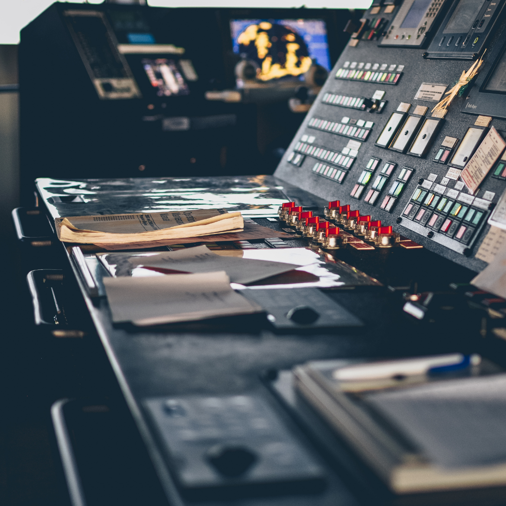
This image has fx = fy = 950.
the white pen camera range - 851 millimeters.
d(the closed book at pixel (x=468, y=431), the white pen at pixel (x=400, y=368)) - 123 millimeters.
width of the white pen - 13 millimeters.
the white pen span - 132 millimeters.
